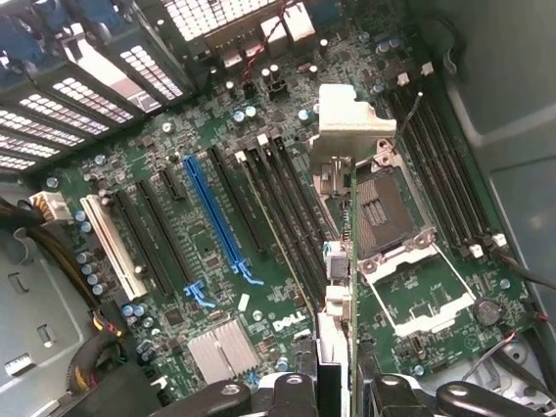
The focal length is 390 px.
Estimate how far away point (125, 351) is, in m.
0.28
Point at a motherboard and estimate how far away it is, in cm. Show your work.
Position in the image: (209, 210)
Edges: (122, 317), (472, 159)
Apparent size = sqrt((472 - 122)^2 + (317 - 159)^2) = 384 px
True size: about 30.8 cm
Depth = focal length * true size / apparent size = 390 * 30.8 / 384 = 31.3 cm
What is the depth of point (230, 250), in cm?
30.1
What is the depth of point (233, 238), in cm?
30.6
